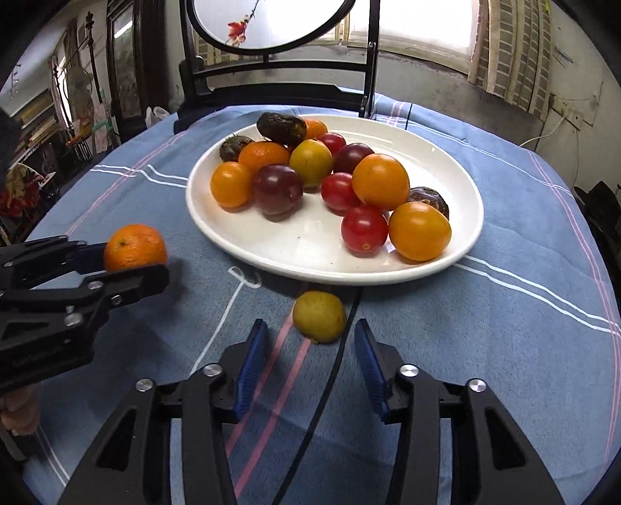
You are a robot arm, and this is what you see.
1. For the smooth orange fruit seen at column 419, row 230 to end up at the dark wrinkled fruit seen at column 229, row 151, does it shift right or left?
left
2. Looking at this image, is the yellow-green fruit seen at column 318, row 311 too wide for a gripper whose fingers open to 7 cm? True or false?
false
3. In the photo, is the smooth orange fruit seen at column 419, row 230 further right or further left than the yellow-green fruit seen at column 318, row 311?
right
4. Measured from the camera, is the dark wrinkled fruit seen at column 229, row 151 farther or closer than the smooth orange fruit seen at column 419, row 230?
farther
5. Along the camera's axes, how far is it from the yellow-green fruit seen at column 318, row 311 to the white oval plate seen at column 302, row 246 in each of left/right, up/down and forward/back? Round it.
left: 1 cm, then up: 3 cm, then forward: 4 cm
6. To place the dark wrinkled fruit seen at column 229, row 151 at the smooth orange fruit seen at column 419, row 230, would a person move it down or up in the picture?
down
